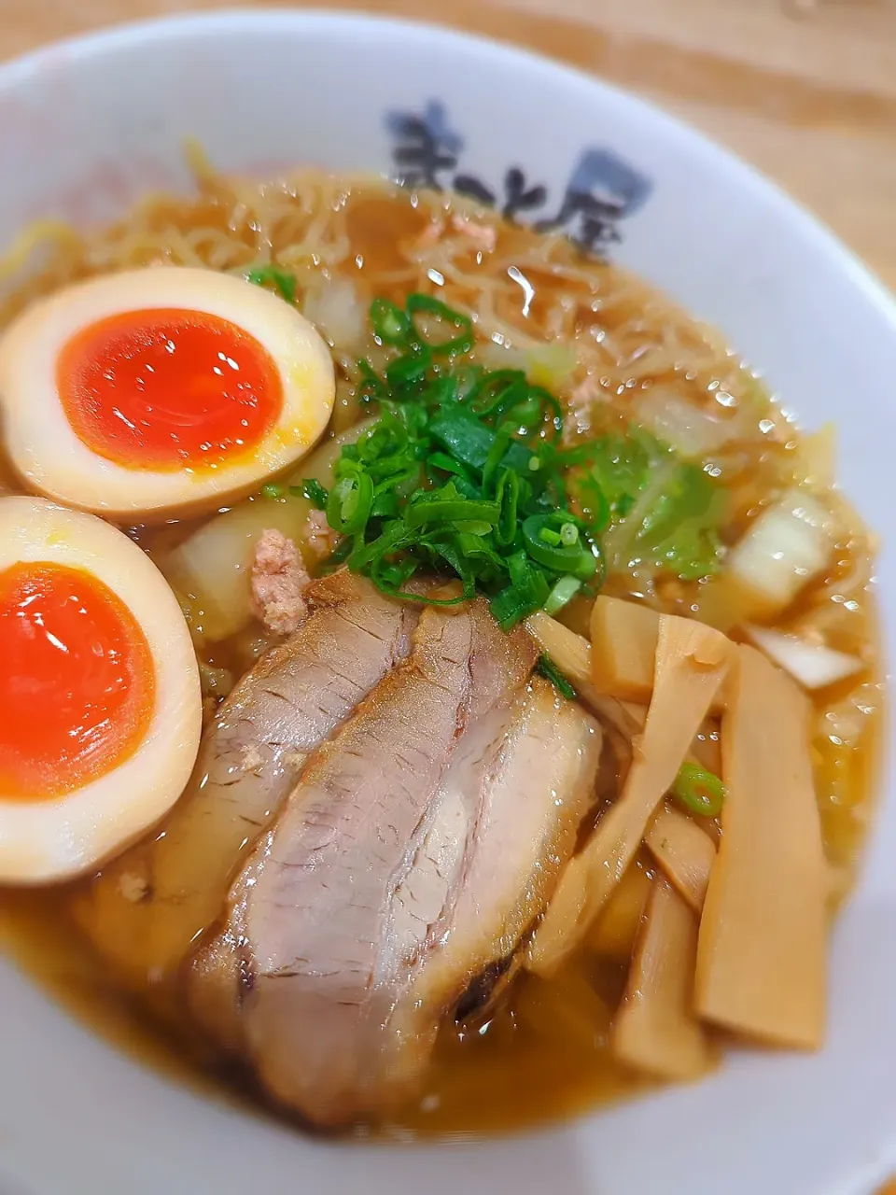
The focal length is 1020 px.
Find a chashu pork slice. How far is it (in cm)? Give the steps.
Location: (367, 870)
Edges: (277, 1100), (478, 601)
Span in pixels = √((478 − 277)² + (1100 − 601)²) = 538 px
True span ≈ 8.3 cm
Distance from the camera = focal length × true span ÷ span in pixels = 1020 × 8.3 ÷ 538 = 15.7 cm
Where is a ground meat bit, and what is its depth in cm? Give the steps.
Location: (278, 583)
Edges: (272, 528), (282, 634)
Span in pixels = √((282 − 272)² + (634 − 528)²) = 106 px
True span ≈ 1.8 cm
Distance from the camera = focal length × true span ÷ span in pixels = 1020 × 1.8 ÷ 106 = 17.3 cm
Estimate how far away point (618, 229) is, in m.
0.21
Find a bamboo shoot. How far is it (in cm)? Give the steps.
Location: (764, 869)
Edges: (764, 657), (764, 1037)
Span in pixels = 1037 − 657 = 380 px
True span ≈ 6.1 cm
Distance from the camera = focal length × true span ÷ span in pixels = 1020 × 6.1 ÷ 380 = 16.4 cm
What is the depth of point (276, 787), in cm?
16.0
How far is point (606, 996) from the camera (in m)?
0.17
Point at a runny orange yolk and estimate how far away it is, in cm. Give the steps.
Location: (169, 388)
Edges: (56, 379), (281, 398)
Span in pixels = √((281 − 56)² + (398 − 379)²) = 226 px
True span ≈ 4.0 cm
Distance from the camera = focal length × true span ÷ span in pixels = 1020 × 4.0 ÷ 226 = 18.1 cm
